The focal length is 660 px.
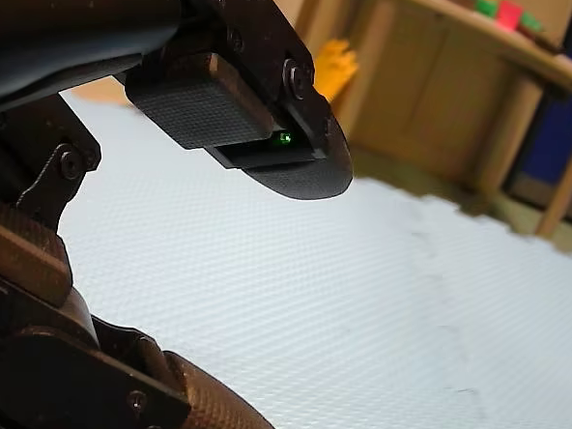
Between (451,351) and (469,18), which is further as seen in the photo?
(469,18)

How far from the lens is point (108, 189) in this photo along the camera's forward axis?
38.9 centimetres

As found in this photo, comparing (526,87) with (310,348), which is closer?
(310,348)

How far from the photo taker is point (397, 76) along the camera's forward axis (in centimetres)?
269.5

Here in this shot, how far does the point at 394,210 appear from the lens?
514 mm

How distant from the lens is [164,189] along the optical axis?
41.2 cm

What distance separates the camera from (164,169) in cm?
44.0

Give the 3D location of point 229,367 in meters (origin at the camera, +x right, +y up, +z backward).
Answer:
(-0.024, -0.066, -0.278)

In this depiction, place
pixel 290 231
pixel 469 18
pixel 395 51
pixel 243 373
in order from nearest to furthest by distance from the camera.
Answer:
pixel 243 373
pixel 290 231
pixel 469 18
pixel 395 51

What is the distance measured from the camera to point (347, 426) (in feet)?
0.878

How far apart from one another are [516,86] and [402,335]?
2.732m

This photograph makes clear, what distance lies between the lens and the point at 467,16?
5.724ft

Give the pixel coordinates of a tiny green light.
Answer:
[285, 138]

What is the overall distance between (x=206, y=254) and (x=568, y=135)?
2.738 metres

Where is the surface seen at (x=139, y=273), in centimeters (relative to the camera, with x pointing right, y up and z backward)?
(-7.3, -2.9, -32.0)

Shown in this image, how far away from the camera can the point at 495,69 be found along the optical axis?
274.9cm

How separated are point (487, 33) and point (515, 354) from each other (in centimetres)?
160.9

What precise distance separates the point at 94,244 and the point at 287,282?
0.107 m
